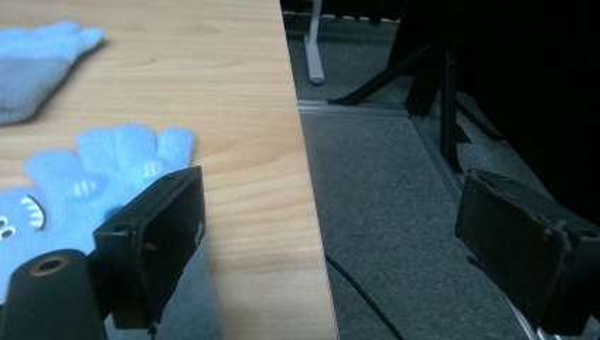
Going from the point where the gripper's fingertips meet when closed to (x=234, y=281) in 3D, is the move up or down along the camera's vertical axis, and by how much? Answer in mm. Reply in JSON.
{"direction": "down", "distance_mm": 38}

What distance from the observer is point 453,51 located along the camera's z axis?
3.535ft

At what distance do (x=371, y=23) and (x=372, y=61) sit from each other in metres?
0.397

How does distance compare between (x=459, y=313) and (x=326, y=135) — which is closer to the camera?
(x=459, y=313)

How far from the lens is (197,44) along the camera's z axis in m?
0.253

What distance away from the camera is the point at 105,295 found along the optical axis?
0.198 ft

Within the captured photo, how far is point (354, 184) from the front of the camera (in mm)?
1087

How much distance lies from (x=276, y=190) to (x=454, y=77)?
1.167m

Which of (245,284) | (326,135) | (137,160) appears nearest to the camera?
(245,284)

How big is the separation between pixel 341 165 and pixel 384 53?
97.4 centimetres

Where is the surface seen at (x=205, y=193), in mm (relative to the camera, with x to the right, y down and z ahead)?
(-46, 12, 151)

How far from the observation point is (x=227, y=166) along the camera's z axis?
0.163 meters

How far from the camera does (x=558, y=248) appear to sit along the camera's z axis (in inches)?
2.41

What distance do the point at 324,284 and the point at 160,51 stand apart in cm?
21.5

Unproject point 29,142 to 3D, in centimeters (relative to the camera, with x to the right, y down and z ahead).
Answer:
(-14.0, -1.4, 15.9)

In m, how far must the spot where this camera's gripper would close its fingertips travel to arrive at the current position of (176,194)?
0.053

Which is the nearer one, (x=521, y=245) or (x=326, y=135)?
(x=521, y=245)

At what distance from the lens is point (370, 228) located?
3.182 ft

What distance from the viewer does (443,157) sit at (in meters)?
1.189

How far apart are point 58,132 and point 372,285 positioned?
2.713 feet

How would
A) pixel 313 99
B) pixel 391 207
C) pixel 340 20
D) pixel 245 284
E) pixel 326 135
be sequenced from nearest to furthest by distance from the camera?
pixel 245 284
pixel 391 207
pixel 326 135
pixel 313 99
pixel 340 20

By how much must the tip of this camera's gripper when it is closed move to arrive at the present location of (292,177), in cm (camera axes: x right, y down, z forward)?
(-1.3, -0.2, 5.1)

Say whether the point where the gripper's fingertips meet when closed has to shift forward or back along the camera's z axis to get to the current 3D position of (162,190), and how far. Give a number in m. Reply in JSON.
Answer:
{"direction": "back", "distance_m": 0.036}

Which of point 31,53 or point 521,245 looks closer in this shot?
point 521,245

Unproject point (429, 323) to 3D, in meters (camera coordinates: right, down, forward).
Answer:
(0.335, 0.397, 0.788)

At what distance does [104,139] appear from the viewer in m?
0.156

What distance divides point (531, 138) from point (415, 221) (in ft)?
1.681
